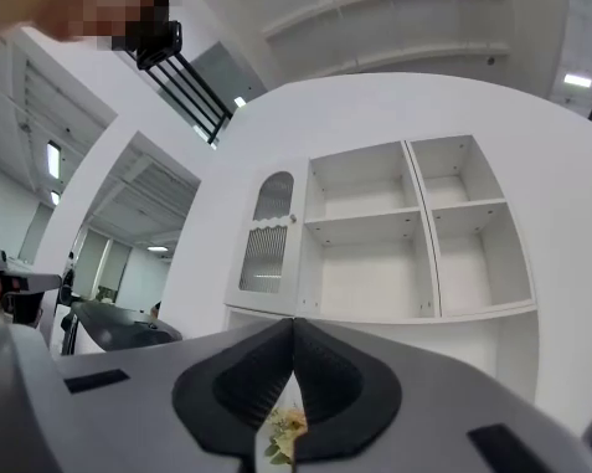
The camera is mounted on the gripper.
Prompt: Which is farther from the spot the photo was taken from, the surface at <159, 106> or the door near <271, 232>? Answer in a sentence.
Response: Looking at the surface at <159, 106> and the door near <271, 232>, the one further back is the surface at <159, 106>.

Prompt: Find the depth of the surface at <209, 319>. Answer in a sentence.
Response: From where the picture was taken, the surface at <209, 319> is about 99.6cm away.

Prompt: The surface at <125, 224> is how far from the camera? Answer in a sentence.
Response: The surface at <125, 224> appears at a camera distance of 395.2cm.

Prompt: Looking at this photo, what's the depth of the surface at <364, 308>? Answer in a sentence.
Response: The depth at the surface at <364, 308> is 68.9cm.

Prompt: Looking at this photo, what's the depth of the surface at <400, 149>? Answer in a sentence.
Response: Seen from the camera, the surface at <400, 149> lies at a depth of 66.1cm.

